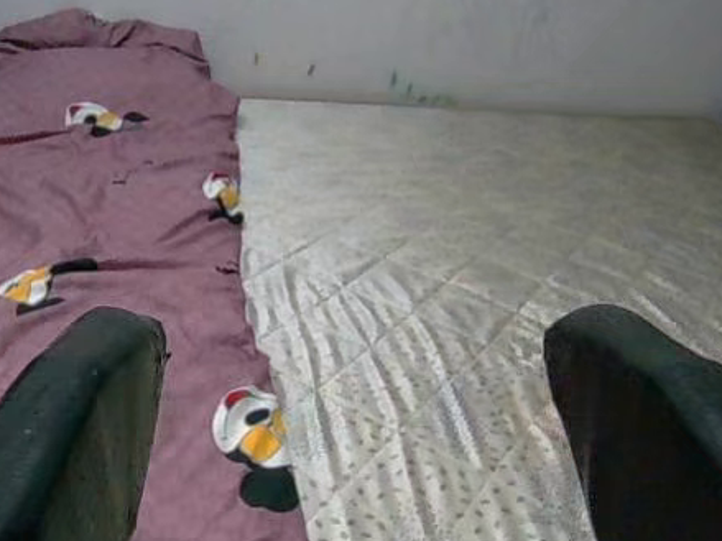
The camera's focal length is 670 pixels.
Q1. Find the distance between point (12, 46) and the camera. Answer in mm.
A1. 1176 millimetres.

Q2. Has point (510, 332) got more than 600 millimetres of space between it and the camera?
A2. Yes.

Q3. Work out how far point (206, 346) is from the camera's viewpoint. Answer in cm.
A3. 64.4 centimetres.

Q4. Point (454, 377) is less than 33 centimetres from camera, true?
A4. No.

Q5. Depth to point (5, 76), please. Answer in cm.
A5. 109.1 centimetres.

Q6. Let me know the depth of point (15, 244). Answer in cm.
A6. 76.6 centimetres.

